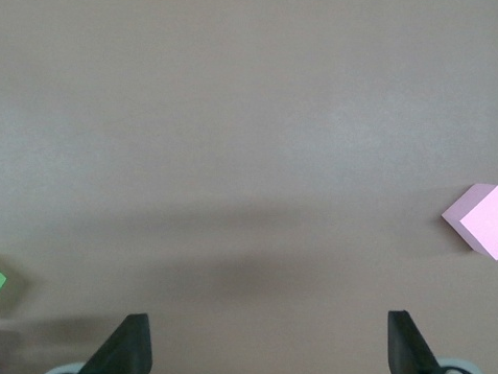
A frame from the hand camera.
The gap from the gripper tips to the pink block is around 34.9 centimeters.
